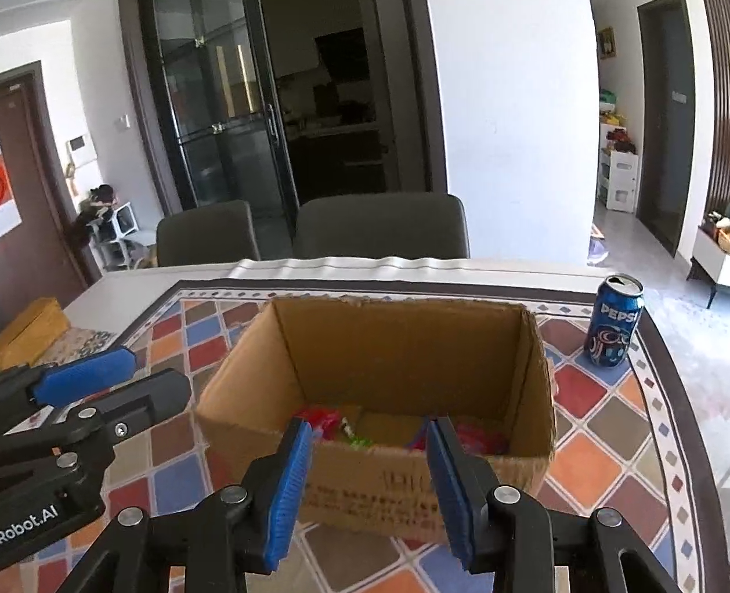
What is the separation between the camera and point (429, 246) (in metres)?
0.701

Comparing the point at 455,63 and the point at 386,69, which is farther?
the point at 386,69

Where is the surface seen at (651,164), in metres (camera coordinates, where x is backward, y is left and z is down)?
(-2.297, -2.555, -1.274)

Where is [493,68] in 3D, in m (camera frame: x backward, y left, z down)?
(-1.022, -0.445, -0.818)

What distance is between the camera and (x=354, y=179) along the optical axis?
3.345 meters

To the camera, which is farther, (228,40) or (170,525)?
(228,40)

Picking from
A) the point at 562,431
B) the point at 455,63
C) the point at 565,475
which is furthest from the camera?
the point at 455,63

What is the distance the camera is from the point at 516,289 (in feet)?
1.823

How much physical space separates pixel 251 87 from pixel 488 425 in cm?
169.3

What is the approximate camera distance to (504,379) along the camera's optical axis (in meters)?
0.305

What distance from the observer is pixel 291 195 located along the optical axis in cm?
164.3

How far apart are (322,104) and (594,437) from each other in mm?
3674

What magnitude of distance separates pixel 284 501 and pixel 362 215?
693mm

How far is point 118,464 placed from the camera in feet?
1.132

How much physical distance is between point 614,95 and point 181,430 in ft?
14.158

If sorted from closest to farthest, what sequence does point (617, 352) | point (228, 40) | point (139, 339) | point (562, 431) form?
1. point (562, 431)
2. point (617, 352)
3. point (139, 339)
4. point (228, 40)

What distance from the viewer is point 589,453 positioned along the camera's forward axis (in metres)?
0.284

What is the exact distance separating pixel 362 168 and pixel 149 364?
307.0 cm

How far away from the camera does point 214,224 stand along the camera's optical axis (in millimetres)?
927

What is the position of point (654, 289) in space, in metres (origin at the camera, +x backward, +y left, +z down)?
(-1.672, -1.778, -0.091)

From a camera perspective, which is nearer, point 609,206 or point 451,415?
point 451,415

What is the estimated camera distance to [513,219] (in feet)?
4.302

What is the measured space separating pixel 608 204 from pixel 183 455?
3699 millimetres
